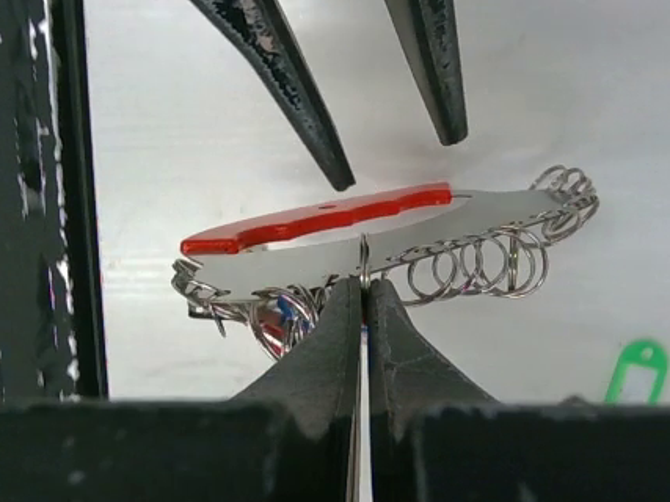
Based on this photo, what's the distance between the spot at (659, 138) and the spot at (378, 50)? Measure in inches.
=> Just about 4.9 in.
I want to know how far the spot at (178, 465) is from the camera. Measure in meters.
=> 0.033 m.
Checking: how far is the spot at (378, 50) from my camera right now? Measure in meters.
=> 0.255 m or so.
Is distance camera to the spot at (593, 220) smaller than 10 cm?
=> No.
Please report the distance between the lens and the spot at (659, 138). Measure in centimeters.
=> The depth is 24.8 cm.
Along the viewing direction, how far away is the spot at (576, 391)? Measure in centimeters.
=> Around 27.4 cm.
